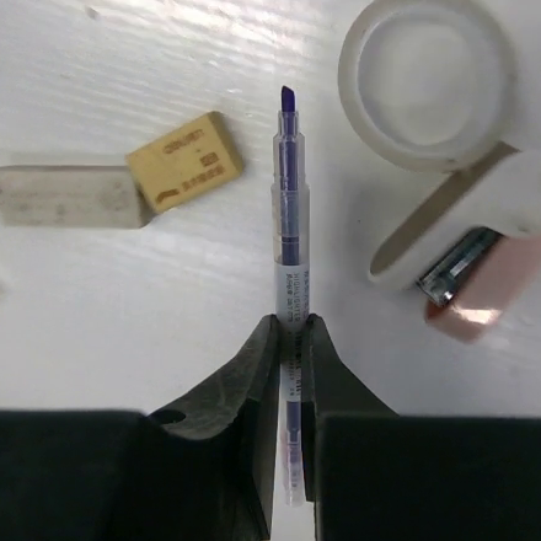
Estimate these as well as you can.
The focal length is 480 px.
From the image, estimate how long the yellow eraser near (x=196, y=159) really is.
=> 3.4 cm, roughly.
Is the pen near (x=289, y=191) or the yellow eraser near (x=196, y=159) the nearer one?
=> Closer: the pen
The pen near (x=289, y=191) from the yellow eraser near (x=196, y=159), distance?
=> Around 4.6 cm, point to point.
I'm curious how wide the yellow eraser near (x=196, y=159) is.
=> Close to 2.1 cm.
